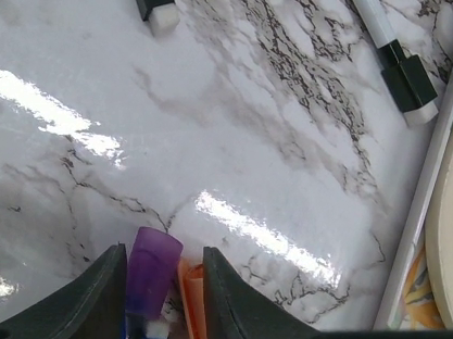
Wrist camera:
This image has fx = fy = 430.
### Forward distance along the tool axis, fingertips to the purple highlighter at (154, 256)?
That'd be 0.007 metres.

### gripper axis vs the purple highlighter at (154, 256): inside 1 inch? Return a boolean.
True

